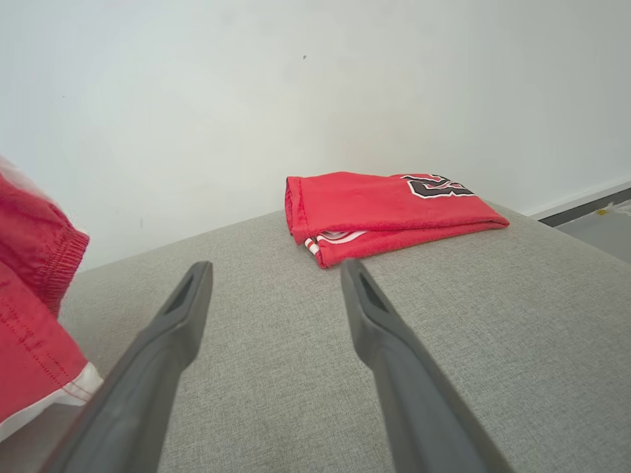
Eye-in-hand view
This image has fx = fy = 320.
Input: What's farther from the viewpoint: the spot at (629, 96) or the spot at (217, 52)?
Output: I'd go with the spot at (629, 96).
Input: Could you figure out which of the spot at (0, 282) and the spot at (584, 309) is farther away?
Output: I'd go with the spot at (584, 309).
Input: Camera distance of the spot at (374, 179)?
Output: That's 414 mm.
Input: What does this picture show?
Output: It shows a gripper's two fingers over a grey surface, with a folded red garment ahead and more red fabric on the left.
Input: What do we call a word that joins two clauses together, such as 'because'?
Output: It is called a conjunction.
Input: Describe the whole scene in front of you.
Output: A folded red garment with a black and white emblem lies on a grey surface, with a plain pale wall behind it. Another piece of red fabric with white trim comes into view at the left edge. Two dark gripper fingers reach in from the bottom of the view.
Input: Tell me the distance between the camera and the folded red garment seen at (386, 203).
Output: The folded red garment seen at (386, 203) sits about 368 mm away.
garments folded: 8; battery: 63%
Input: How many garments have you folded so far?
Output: 8 garments
